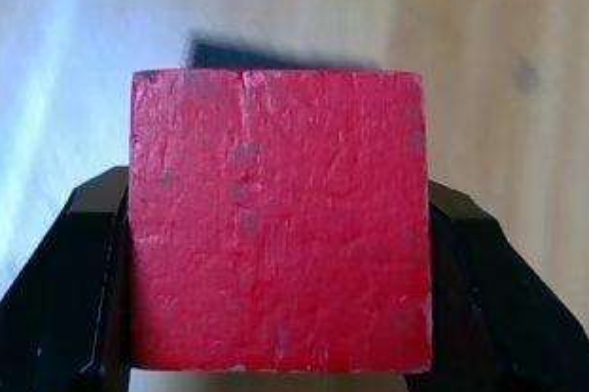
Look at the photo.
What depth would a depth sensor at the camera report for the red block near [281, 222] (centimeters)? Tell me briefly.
The red block near [281, 222] appears at a camera distance of 10 centimetres.

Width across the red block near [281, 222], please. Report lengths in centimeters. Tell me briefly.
The span of the red block near [281, 222] from edge to edge is 4 centimetres.

